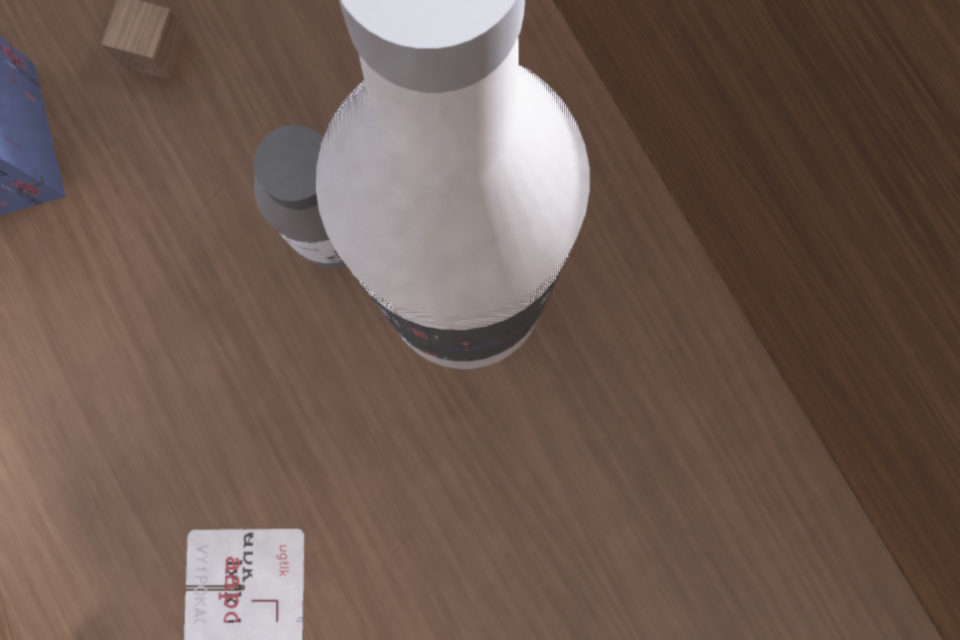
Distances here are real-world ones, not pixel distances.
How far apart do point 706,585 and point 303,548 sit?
18.7cm

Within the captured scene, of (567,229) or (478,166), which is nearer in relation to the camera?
(478,166)

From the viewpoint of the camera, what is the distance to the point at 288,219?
35.9cm

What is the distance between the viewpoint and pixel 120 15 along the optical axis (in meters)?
0.424

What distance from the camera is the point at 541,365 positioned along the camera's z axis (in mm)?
427

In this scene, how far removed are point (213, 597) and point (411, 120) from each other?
1.040 ft

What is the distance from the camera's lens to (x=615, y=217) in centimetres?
43.7

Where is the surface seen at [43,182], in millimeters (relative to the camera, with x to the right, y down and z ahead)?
(-203, -64, 416)

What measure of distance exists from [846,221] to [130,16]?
34.6 centimetres

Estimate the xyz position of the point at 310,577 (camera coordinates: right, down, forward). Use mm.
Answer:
(-79, 119, 414)

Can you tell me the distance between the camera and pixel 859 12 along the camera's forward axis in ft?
1.042

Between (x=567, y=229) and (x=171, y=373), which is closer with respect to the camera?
(x=567, y=229)

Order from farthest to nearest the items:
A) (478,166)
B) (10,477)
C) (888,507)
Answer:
(888,507), (10,477), (478,166)

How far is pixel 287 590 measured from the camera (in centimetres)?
41.2

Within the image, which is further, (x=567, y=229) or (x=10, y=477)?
(x=10, y=477)

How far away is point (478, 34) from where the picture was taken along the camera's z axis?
0.433 ft

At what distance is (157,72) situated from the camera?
0.441 meters

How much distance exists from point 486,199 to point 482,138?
1.10 inches

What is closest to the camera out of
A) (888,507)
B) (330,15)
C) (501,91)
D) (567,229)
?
(501,91)

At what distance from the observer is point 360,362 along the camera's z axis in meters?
0.427

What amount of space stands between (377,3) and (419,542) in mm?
321

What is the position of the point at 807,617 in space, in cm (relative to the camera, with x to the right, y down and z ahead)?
(15.1, 13.7, 41.1)

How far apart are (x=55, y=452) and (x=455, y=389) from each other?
0.191 meters
